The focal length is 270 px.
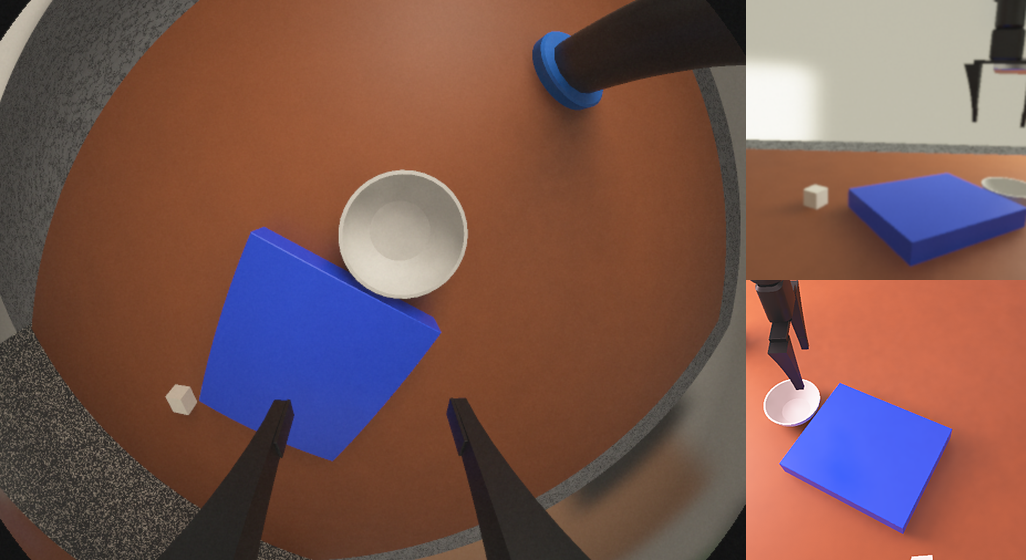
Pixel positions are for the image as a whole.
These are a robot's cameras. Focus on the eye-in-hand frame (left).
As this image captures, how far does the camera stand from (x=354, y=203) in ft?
0.65

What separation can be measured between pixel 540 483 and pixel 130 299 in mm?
819

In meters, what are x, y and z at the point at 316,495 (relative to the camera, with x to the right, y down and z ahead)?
(-0.097, 0.380, 0.370)

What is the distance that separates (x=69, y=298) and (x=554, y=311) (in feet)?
2.31

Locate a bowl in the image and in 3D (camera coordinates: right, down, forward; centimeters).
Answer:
(403, 234), at (2.6, -3.9, 23.1)

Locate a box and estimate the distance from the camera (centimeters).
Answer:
[309, 346], 23.1 centimeters

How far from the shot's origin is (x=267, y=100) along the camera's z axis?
0.19 meters

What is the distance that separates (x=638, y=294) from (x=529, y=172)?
10.89 inches

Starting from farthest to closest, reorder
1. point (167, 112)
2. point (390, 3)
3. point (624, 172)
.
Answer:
point (624, 172) > point (167, 112) > point (390, 3)

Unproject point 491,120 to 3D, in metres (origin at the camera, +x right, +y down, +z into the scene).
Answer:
(0.109, -0.145, 0.202)

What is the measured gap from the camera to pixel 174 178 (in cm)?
20.8

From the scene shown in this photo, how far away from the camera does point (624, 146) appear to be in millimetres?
203

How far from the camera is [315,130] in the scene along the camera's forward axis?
0.20 metres

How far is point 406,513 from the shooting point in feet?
1.33

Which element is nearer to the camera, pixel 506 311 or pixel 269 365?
pixel 269 365

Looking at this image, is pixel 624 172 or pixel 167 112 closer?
pixel 167 112

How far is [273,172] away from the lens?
0.21m

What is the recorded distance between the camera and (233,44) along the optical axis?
168 millimetres

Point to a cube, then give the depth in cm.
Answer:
(182, 399), 26.5 cm

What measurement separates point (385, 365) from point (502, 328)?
0.13 meters
